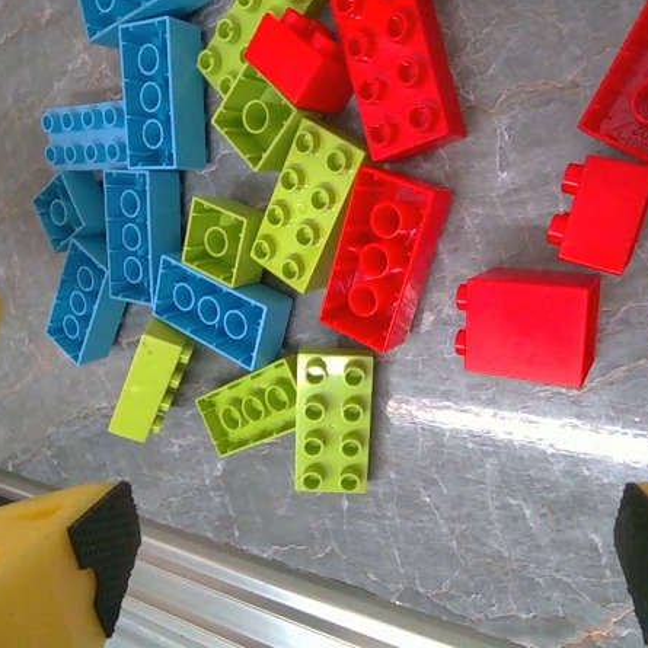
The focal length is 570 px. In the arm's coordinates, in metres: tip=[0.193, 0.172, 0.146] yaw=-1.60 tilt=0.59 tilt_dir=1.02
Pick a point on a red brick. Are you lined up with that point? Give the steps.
Red brick: pixel (527, 325)
Where the gripper would land: (535, 357)
Gap right in the picture ≈ -0.003 m
Gap up in the picture ≈ 0.010 m
Picture right, in the arm's axes = (cos(yaw), sin(yaw)) = (cos(-1.60), sin(-1.60)) = (-0.029, -1.000)
Picture up, in the arm's axes = (-sin(yaw), cos(yaw)) = (1.000, -0.029)
Move = gap right * picture right + gap up * picture up = -0.003 * (-0.029, -1.000) + 0.010 * (1.000, -0.029) = (0.010, 0.003) m
Goal = tip + move = (0.193, 0.172) + (0.010, 0.003) = (0.203, 0.175) m
Distance to move = sqrt(0.010^2 + 0.003^2) = 0.010 m
Lined up (within 0.02 m)? 0.010 < 0.02, so yes
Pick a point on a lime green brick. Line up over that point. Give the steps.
Lime green brick: pixel (335, 420)
Where the gripper would land: (535, 357)
Gap right in the picture ≈ -0.087 m
Gap up in the picture ≈ -0.045 m
Picture right, in the arm's axes = (cos(yaw), sin(yaw)) = (cos(-1.60), sin(-1.60)) = (-0.029, -1.000)
Picture up, in the arm's axes = (-sin(yaw), cos(yaw)) = (1.000, -0.029)
Move = gap right * picture right + gap up * picture up = -0.087 * (-0.029, -1.000) + (-0.045) * (1.000, -0.029) = (-0.042, 0.088) m
Goal = tip + move = (0.193, 0.172) + (-0.042, 0.088) = (0.151, 0.260) m
Distance to move = sqrt((-0.042)^2 + 0.088^2) = 0.098 m
Lined up before the move (within 0.02 m)? 0.098 >= 0.02, so no
